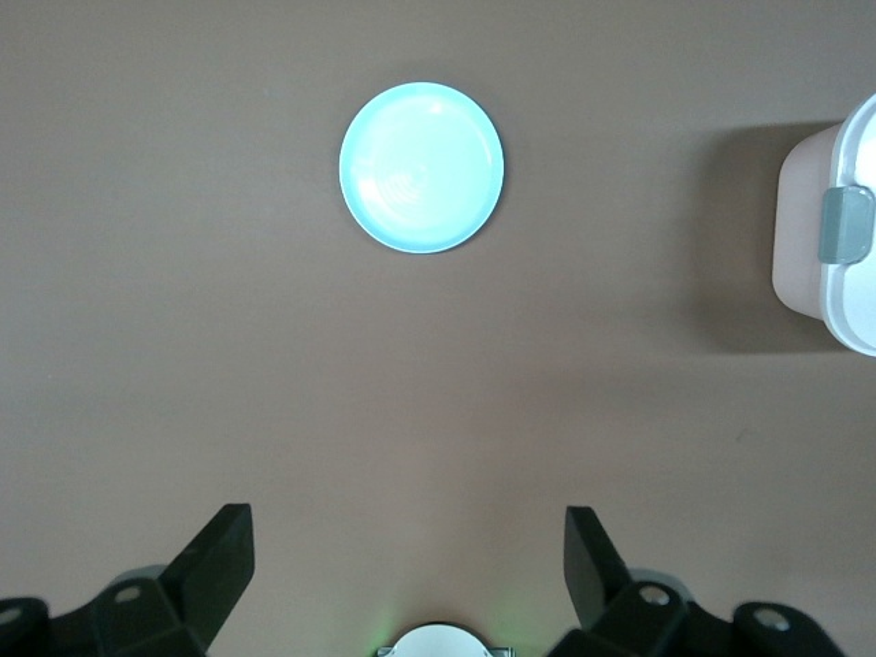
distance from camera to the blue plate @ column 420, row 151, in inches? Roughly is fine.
24 inches

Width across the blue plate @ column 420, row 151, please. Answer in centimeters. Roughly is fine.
18 centimeters

